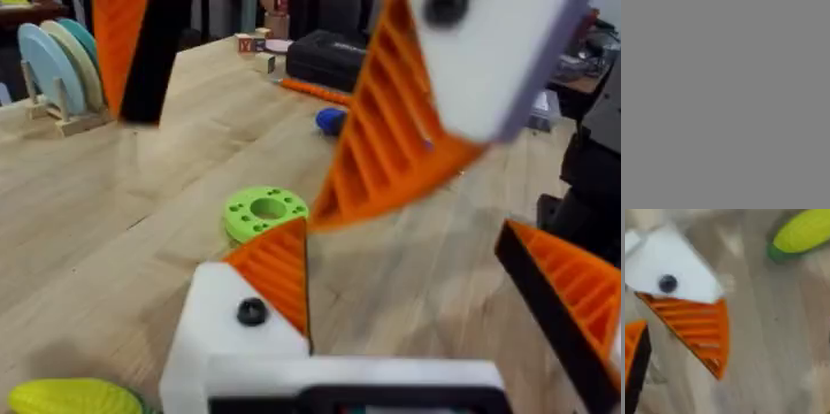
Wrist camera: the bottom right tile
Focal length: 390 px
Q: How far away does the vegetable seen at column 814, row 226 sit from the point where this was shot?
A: 0.345 m
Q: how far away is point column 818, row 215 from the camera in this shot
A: 0.345 m
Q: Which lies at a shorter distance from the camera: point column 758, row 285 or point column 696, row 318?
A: Point column 696, row 318
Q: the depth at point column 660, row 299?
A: 0.228 m
